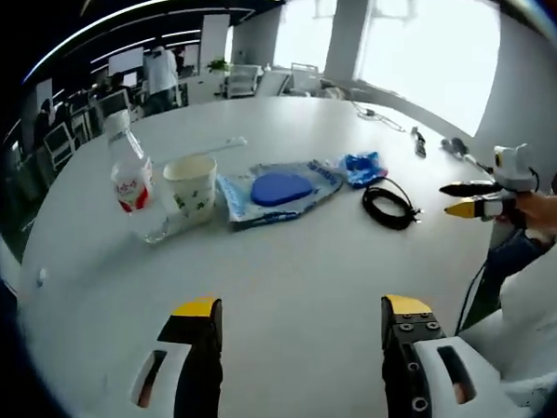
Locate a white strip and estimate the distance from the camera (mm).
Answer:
[223, 145], 465 mm

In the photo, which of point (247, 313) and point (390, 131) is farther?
point (390, 131)

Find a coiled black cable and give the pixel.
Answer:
(390, 206)

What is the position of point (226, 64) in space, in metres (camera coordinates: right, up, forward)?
(-0.939, 2.456, 2.632)

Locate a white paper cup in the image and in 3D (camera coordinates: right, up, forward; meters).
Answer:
[189,186], at (-0.108, 0.027, 0.221)

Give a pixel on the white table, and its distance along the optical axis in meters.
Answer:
[286,294], 0.204 meters

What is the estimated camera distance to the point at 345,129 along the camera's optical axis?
651 millimetres

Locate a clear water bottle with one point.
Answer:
[129, 178]

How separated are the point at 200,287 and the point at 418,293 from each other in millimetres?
279

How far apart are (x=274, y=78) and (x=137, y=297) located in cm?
169.1

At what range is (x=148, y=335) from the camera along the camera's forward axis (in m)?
0.146

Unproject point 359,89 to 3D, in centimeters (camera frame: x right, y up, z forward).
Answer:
(90.0, 140.5, 186.0)

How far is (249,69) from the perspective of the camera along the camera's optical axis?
2.515 meters

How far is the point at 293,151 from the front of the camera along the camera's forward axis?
0.463 meters

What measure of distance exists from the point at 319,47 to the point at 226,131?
317.5 centimetres

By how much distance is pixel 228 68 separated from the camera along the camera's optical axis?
260.0 cm

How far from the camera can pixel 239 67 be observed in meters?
2.448

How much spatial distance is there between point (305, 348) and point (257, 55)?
5.475 m

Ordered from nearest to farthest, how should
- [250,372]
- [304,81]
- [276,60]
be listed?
1. [250,372]
2. [304,81]
3. [276,60]

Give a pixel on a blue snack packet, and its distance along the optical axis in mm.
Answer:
(362,167), 403 mm

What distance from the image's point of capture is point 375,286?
0.212 meters

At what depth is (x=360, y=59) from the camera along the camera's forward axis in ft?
6.122

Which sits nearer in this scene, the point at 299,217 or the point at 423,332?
the point at 423,332
